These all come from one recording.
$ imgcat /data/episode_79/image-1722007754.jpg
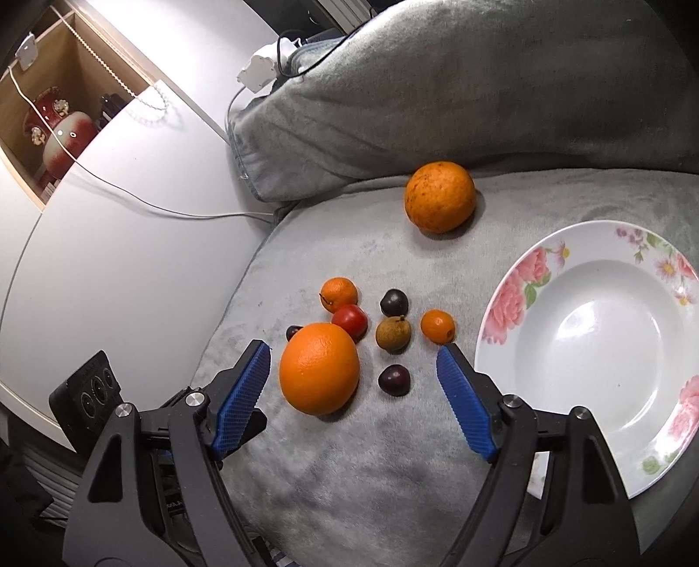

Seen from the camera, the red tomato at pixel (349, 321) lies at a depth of 9 in.
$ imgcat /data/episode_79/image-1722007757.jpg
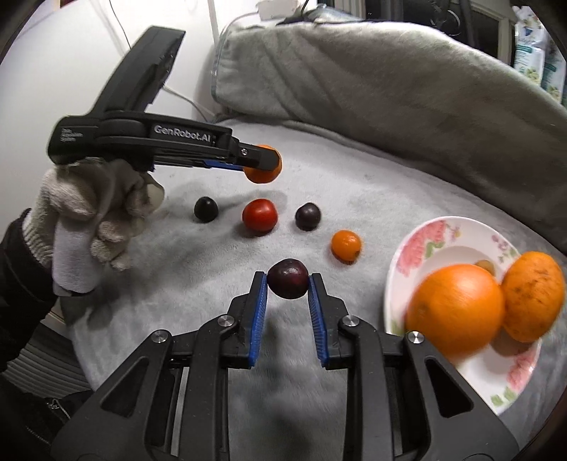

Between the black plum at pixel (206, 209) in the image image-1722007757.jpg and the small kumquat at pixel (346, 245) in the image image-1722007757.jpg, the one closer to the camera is the small kumquat.
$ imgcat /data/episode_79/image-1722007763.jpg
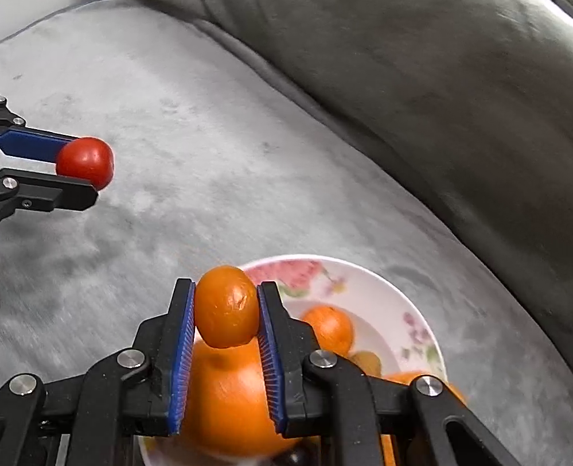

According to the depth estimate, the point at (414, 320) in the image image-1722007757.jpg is 4 in from the camera.
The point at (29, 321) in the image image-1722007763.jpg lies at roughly 7 in from the camera.
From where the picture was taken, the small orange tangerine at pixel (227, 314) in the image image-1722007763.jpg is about 4 in away.
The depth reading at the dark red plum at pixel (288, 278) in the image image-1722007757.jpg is 4 in.
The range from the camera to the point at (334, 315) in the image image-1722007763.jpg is 8 in.
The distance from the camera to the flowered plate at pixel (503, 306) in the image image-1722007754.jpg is 6 in.
